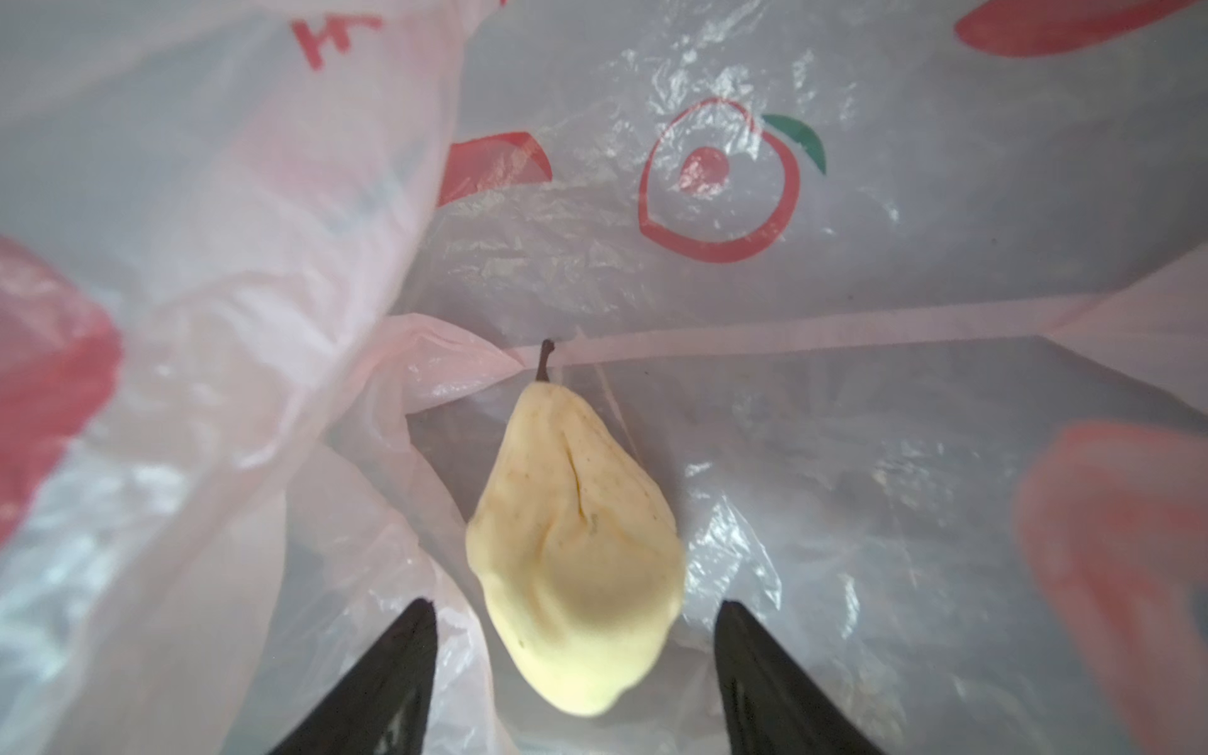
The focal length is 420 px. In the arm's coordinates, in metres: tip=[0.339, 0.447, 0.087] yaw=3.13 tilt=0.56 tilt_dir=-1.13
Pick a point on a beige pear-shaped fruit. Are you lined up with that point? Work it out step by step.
Beige pear-shaped fruit: pixel (572, 620)
Going straight down, the gripper lands at: (616, 560)
Offset right in the image ≈ -0.012 m
Offset up in the image ≈ -0.014 m
Image right, in the arm's axes = (cos(yaw), sin(yaw)) = (cos(3.13), sin(3.13)) = (-1.000, 0.012)
Image up, in the arm's axes = (-sin(yaw), cos(yaw)) = (-0.012, -1.000)
Move = offset right · image right + offset up · image up = -0.012 · (-1.000, 0.012) + (-0.014) · (-0.012, -1.000) = (0.012, 0.014) m
Target = tip + move = (0.339, 0.447) + (0.012, 0.014) = (0.351, 0.461) m
Distance to move = √(0.012² + 0.014²) = 0.018 m
Lined up (within 0.02 m)? 0.018 < 0.02, so yes
